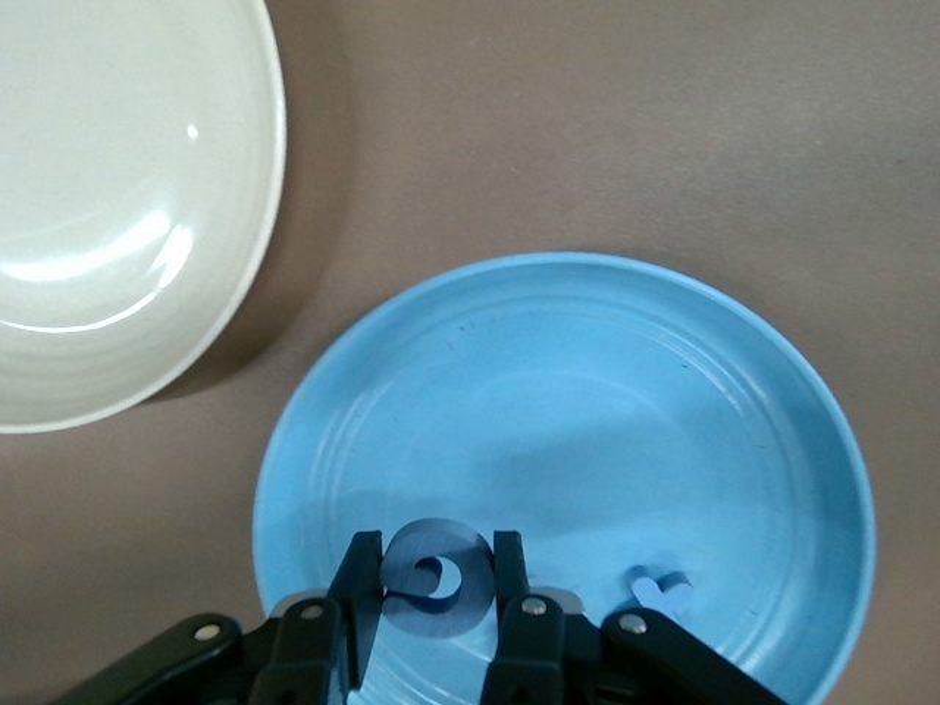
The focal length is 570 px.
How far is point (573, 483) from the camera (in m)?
0.200
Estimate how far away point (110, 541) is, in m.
0.223
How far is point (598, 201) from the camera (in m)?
0.189
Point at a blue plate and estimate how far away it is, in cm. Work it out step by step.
Position in the image: (595, 404)
Edge pixels: (288, 406), (871, 509)
Span in the image = √((871 - 288)² + (509 - 406)²) = 592 px
Physical span ≈ 18.3 cm
Distance from the camera = focal length · physical span / span in the image = 570 · 18.3 / 592 = 17.6 cm
